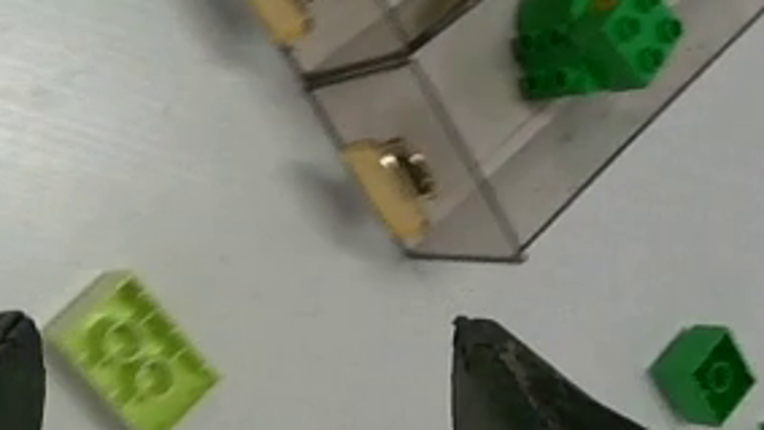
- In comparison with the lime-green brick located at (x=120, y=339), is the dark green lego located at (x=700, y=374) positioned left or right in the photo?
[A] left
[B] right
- [B]
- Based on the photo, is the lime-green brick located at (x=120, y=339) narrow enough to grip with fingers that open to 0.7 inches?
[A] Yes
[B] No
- [B]
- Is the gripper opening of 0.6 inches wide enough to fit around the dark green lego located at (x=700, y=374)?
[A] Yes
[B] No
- [B]
